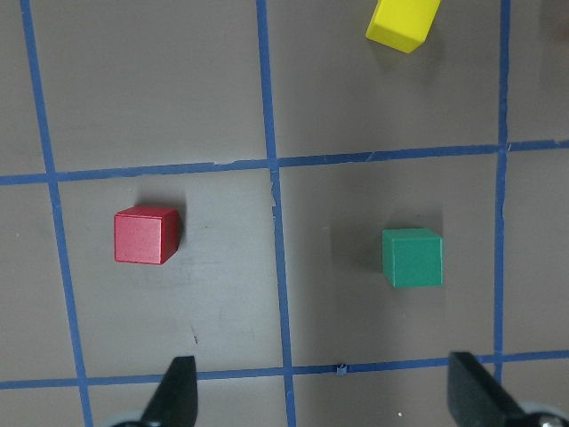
Input: Which way, rightward or leftward in the camera's view, must the red block at (147,231) be slid to knock into the green block at (412,249)?
Output: rightward
Input: To group a napkin with the red block at (147,231), which side of the photo, left or right, should it be placed on?
Output: left
Input: If this photo were flipped upside down, would the yellow block at (400,26) appear below the red block at (147,231)?
Output: yes
